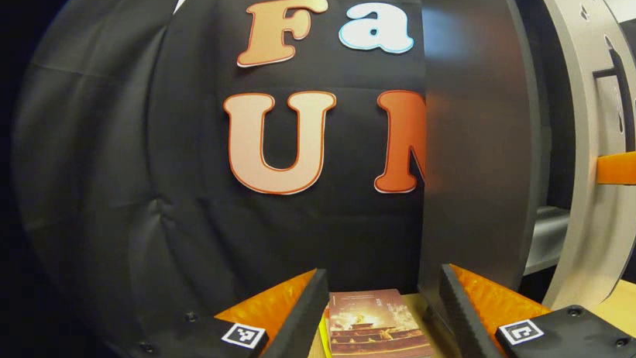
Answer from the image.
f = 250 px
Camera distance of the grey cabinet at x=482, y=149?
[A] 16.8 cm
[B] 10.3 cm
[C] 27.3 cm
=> C
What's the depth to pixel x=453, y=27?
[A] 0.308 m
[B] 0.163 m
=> A
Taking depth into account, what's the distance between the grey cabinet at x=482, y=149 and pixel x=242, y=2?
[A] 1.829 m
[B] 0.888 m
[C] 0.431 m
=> B
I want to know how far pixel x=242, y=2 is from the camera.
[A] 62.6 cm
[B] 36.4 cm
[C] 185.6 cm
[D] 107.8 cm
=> A
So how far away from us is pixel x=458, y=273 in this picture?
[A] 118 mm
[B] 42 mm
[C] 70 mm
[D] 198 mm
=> A
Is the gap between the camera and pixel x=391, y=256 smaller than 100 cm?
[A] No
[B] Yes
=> B
